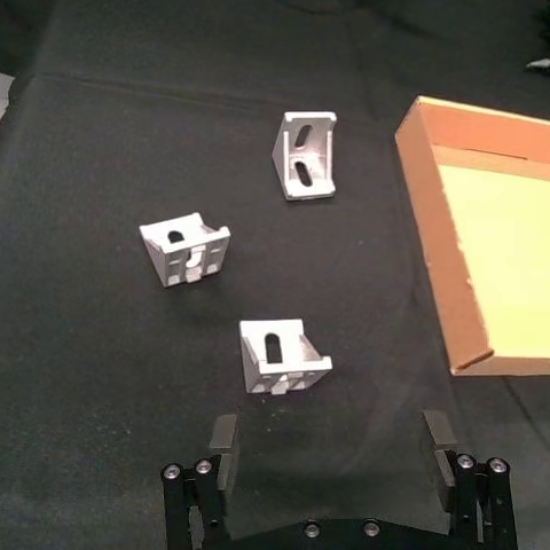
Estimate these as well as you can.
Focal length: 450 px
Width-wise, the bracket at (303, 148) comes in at 4.0 cm.
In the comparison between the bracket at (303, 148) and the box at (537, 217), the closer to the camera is the bracket.
